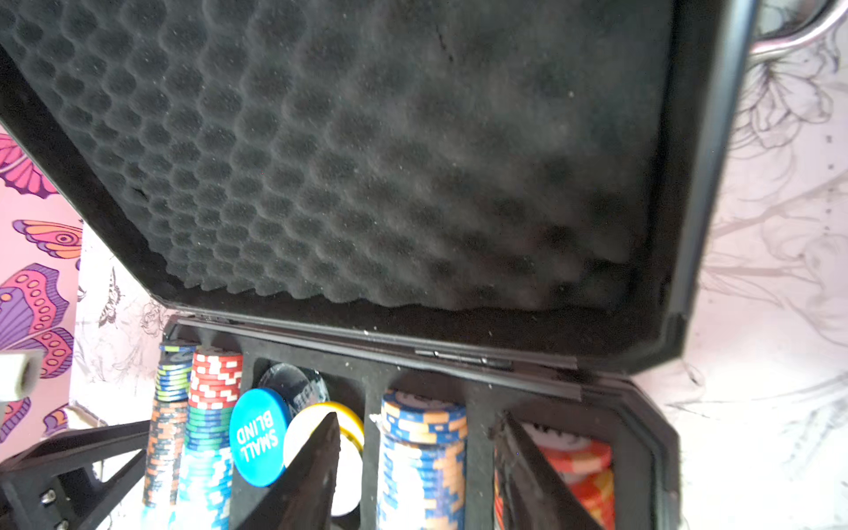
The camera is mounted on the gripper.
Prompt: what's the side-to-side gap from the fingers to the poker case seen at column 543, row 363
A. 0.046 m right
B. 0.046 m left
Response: A

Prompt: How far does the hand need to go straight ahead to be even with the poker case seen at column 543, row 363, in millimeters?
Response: 20 mm

